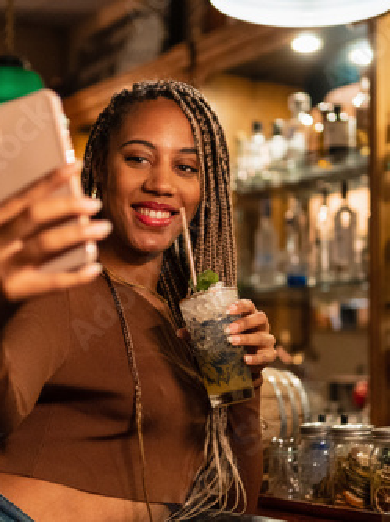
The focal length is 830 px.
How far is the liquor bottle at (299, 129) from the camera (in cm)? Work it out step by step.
Opposite edges: (301, 91), (297, 167)
Physical size ≈ 30.7 cm
Apparent size = sqrt((301 - 297)^2 + (167 - 91)^2) = 76 px
Depth = focal length * physical size / apparent size = 830 * 30.7 / 76 = 335.3 cm
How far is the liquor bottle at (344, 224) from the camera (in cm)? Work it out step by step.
Opposite edges: (342, 181), (345, 281)
Physical size ≈ 38.3 cm
Apparent size = sqrt((345 - 342)^2 + (281 - 181)^2) = 100 px
Depth = focal length * physical size / apparent size = 830 * 38.3 / 100 = 317.9 cm
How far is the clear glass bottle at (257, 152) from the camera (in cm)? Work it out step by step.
Opposite edges: (255, 121), (258, 173)
Physical size ≈ 22.6 cm
Apparent size = sqrt((258 - 255)^2 + (173 - 121)^2) = 52 px
Depth = focal length * physical size / apparent size = 830 * 22.6 / 52 = 360.7 cm
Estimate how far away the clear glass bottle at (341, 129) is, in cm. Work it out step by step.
Opposite edges: (338, 104), (339, 161)
Physical size ≈ 21.3 cm
Apparent size = sqrt((339 - 338)^2 + (161 - 104)^2) = 57 px
Depth = focal length * physical size / apparent size = 830 * 21.3 / 57 = 310.2 cm
